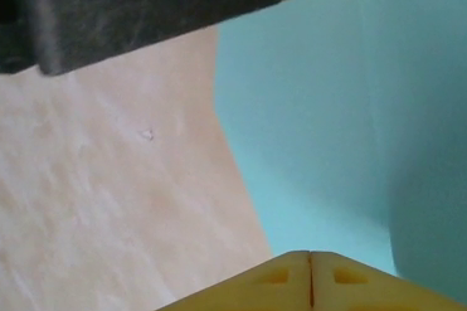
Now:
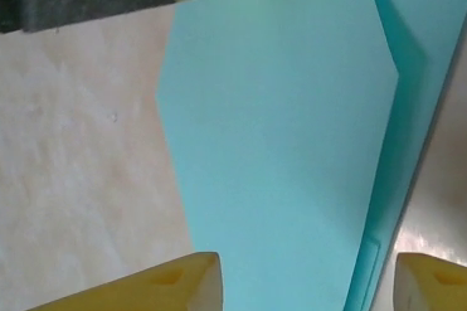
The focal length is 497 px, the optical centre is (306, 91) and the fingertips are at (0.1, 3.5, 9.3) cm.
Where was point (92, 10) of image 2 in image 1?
[149, 30]
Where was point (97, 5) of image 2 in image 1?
[156, 21]
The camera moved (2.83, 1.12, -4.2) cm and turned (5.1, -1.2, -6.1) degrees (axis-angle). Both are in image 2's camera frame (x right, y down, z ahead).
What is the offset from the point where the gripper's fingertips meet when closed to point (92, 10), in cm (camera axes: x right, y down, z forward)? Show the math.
In image 1: (149, 30)
Lens distortion: small
Without the rotation = (149, 30) rotated by (-5.1, 1.2, 6.1) degrees = (167, 59)
Disparity in x = 167 − 92 = 75 px
Pixels from centre = 167 − 306 = -139 px
Depth = (focal length × move right − pixels from centre × move ahead) ÷ disparity = (497 × 2.83 − (-139) × (-4.2)) ÷ 75 = (1406.51 − 583.8) ÷ 75 = 822.71 ÷ 75 = 11.0 cm
Right of the camera = (x − centre x) × depth ÷ focal length = (92 − 306) × 11.0 ÷ 497 = -4.7 cm
Down from the camera = (y − centre y) × depth ÷ focal length = (10 − 91) × 11.0 ÷ 497 = -1.8 cm
Offset = (right, down, depth) − fingertips = (-4.7, -1.8, 11.0) − (0.1, 3.5, 9.3) = (-4.8, -5.3, 1.7) cm
Between the fingers? no
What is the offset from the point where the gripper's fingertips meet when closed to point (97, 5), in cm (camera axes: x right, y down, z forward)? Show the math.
In image 1: (156, 21)
Lens distortion: small
Without the rotation = (156, 21) rotated by (-5.1, 1.2, 6.1) degrees = (174, 51)
Disparity in x = 174 − 97 = 77 px
Pixels from centre = 174 − 306 = -132 px
Depth = (focal length × move right − pixels from centre × move ahead) ÷ disparity = (497 × 2.83 − (-132) × (-4.2)) ÷ 77 = (1406.51 − 554.4) ÷ 77 = 852.11 ÷ 77 = 11.1 cm
Right of the camera = (x − centre x) × depth ÷ focal length = (97 − 306) × 11.1 ÷ 497 = -4.7 cm
Down from the camera = (y − centre y) × depth ÷ focal length = (5 − 91) × 11.1 ÷ 497 = -1.9 cm
Offset = (right, down, depth) − fingertips = (-4.7, -1.9, 11.1) − (0.1, 3.5, 9.3) = (-4.8, -5.4, 1.8) cm
Between the fingers? no
